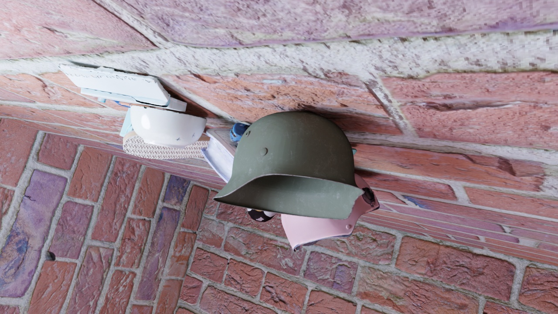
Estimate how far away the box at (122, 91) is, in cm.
73.5
